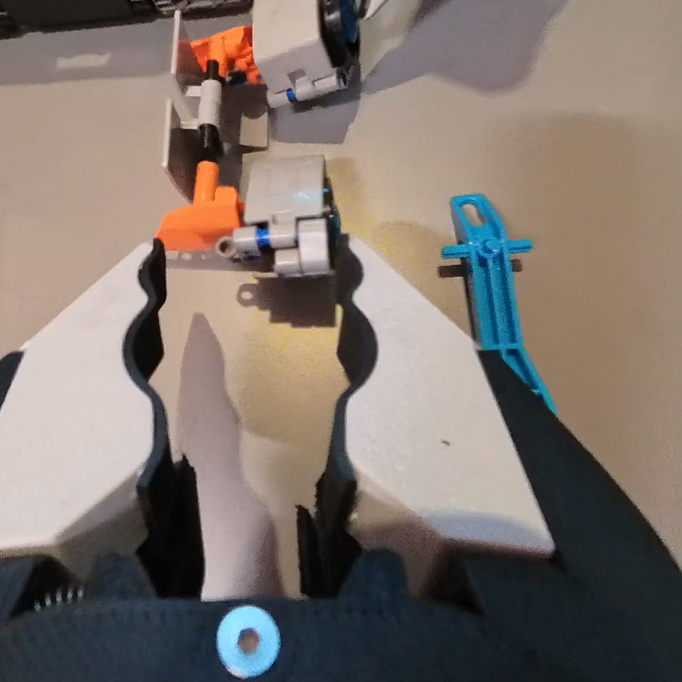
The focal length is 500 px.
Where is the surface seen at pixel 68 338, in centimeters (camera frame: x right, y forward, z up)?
(-5.2, 8.7, 0.1)

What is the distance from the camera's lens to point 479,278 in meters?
0.177

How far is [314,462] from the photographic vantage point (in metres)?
0.176

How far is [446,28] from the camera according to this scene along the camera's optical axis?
20.3 cm

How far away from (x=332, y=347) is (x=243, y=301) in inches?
1.46

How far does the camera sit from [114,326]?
9.1 cm

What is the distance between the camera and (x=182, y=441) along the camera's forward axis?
6.93 inches

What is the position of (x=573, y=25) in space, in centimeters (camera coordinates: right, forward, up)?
(8.7, 20.3, 12.4)

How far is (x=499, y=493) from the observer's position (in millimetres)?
74

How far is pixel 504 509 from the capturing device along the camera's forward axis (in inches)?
2.85

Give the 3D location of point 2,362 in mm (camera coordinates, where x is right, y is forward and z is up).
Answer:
(-61, 80, -4)

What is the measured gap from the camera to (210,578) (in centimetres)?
16.9

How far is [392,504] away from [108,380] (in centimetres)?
4.9

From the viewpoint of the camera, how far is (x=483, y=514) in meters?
0.072
